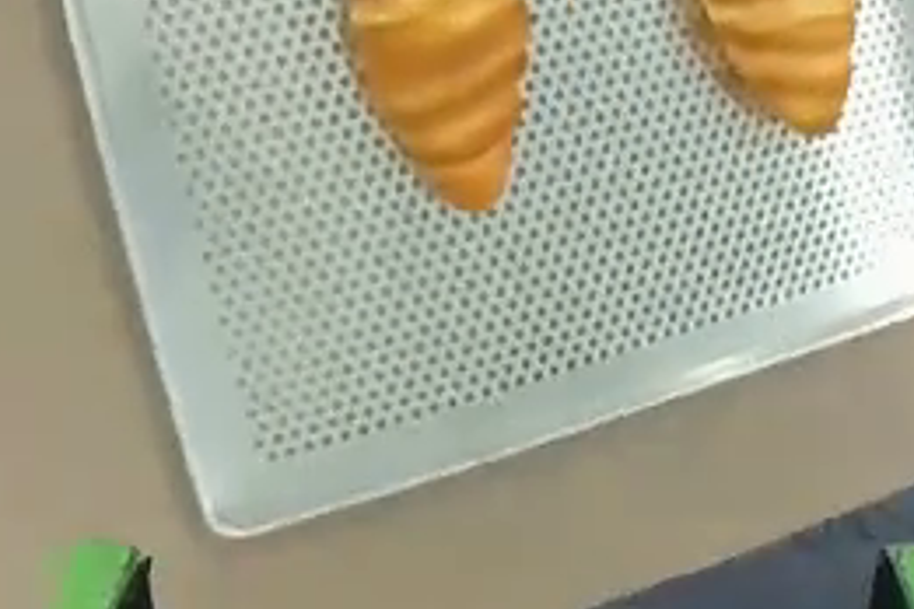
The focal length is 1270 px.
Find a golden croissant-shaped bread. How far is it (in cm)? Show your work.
Pixel: (435, 8)
Opposite edges: (348, 31), (530, 31)
Size in pixels = 530 - 348 = 182 px
Physical size ≈ 7.2 cm
Distance from the camera = focal length * physical size / size in pixels = 1270 * 7.2 / 182 = 50.2 cm
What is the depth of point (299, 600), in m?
0.55
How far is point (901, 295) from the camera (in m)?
0.62
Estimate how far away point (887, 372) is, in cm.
62.4
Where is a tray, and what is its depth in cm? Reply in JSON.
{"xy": [358, 337], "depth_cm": 53.6}
